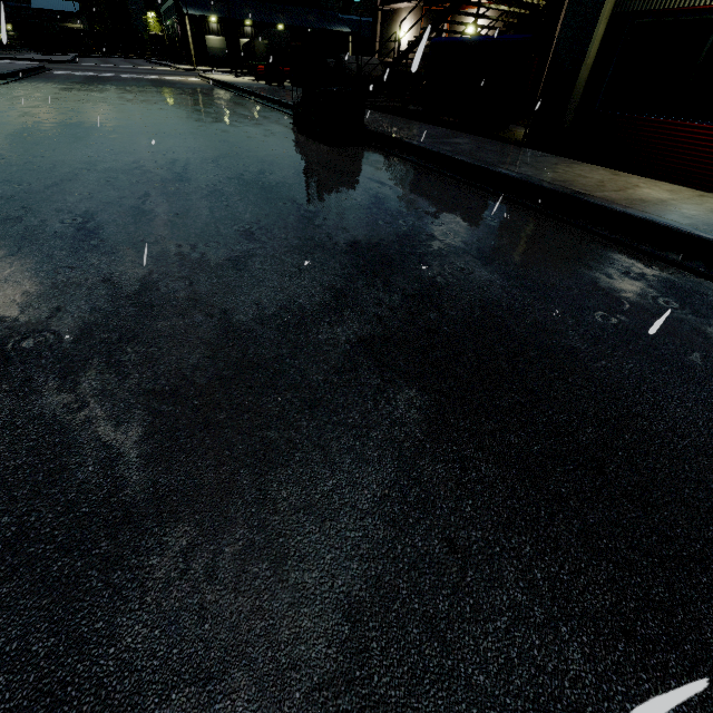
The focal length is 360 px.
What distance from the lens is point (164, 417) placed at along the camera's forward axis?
2016 mm

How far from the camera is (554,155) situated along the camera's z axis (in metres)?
8.28

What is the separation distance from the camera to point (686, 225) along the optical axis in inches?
176

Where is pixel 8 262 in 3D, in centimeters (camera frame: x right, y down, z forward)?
(-324, -88, 332)

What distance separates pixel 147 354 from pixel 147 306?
2.14 feet

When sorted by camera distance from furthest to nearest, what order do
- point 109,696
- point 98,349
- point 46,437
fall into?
point 98,349 → point 46,437 → point 109,696

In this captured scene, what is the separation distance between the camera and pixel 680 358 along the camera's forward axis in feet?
9.02

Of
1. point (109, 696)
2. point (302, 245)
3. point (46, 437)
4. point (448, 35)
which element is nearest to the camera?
point (109, 696)

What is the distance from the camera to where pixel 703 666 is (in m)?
1.28

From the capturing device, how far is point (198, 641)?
49.4 inches

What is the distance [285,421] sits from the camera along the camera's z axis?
6.70ft

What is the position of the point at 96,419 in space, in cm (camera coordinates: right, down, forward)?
(-144, 35, 198)

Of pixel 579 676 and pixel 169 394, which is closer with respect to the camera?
pixel 579 676

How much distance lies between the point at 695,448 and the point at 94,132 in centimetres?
1221

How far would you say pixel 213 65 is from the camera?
54906 mm

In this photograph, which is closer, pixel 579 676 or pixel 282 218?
pixel 579 676

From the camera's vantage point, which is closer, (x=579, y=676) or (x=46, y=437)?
(x=579, y=676)

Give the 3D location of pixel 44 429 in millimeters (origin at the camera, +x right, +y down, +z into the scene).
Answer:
(-1670, 390, 1905)

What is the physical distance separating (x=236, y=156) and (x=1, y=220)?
453 cm

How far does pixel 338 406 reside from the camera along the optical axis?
2.16 m

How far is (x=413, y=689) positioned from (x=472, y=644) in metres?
0.26

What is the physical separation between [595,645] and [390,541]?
81 cm

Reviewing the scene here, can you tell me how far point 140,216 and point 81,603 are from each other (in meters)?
4.41
